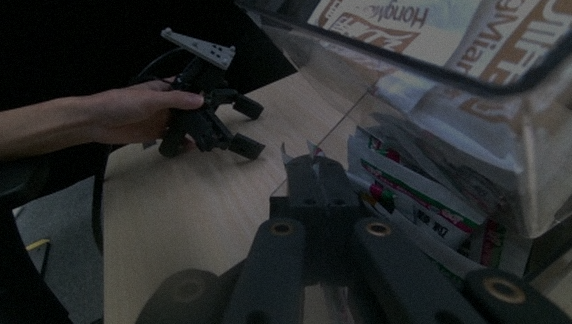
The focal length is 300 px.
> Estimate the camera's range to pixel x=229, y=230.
about 11.6 inches
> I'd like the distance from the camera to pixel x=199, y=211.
about 12.7 inches
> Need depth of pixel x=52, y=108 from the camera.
about 12.6 inches
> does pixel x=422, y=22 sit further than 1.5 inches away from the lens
yes
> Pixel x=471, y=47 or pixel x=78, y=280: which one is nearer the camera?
pixel x=471, y=47
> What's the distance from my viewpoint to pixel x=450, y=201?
about 5.0 inches
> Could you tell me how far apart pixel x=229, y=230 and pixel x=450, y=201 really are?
about 8.5 inches
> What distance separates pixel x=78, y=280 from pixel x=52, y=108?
about 47.5 inches
